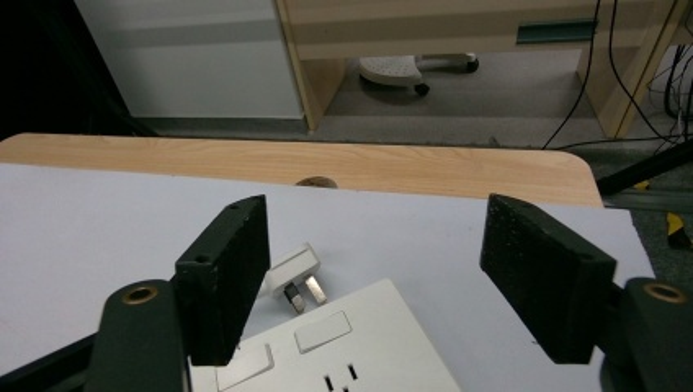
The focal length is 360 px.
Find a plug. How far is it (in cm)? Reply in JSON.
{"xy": [290, 273], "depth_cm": 21.9}
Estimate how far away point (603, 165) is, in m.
1.228
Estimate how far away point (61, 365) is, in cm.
6.1
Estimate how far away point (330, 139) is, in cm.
155.2
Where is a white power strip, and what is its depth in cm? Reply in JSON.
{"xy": [355, 347], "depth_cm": 18.5}
